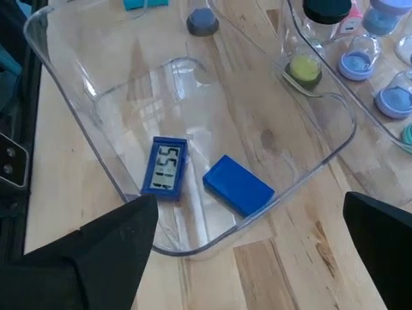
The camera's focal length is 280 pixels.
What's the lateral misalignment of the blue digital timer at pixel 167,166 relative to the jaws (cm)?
7.1 left
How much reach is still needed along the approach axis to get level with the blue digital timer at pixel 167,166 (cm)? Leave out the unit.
15.2
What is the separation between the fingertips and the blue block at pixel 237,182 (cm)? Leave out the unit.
15.2
